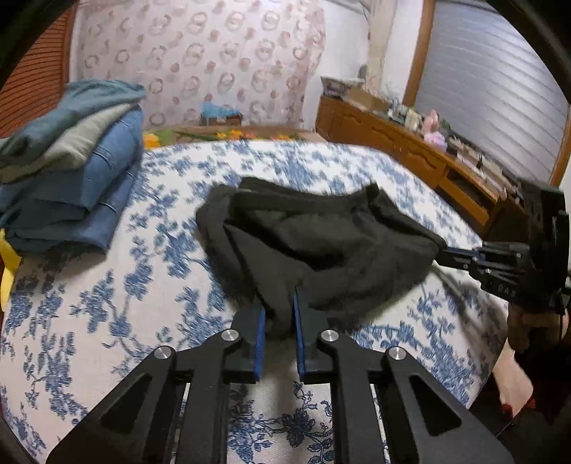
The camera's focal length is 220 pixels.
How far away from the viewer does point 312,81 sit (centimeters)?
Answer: around 167.0 centimeters
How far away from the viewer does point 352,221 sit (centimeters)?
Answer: around 18.2 centimeters
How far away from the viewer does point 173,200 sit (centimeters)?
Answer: around 20.8 centimeters
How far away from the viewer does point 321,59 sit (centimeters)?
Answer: around 151.6 centimeters
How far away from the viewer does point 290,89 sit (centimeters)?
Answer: around 165.3 centimeters
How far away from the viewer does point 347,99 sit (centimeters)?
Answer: around 157.7 centimeters
